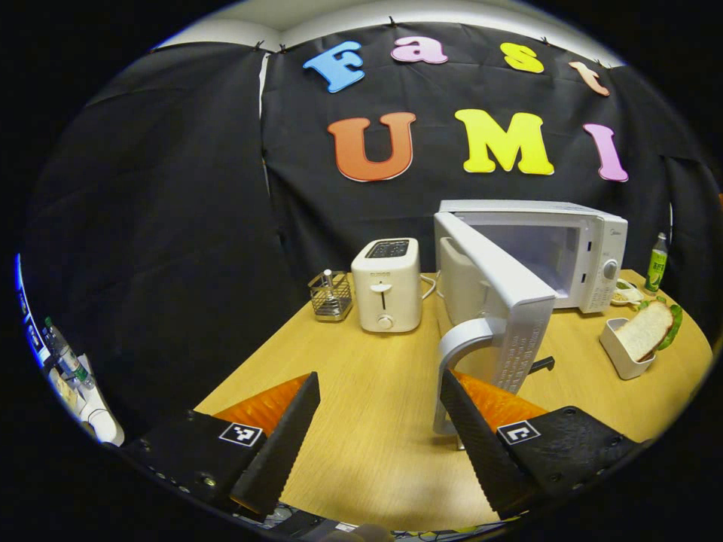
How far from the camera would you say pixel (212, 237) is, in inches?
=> About 24.6 in
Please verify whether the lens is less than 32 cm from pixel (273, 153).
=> No
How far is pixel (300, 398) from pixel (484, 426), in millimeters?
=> About 92 mm
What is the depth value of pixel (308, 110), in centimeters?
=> About 67.4 cm
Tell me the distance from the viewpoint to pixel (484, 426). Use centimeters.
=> About 7.1 cm
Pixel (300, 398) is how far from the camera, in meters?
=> About 0.109 m
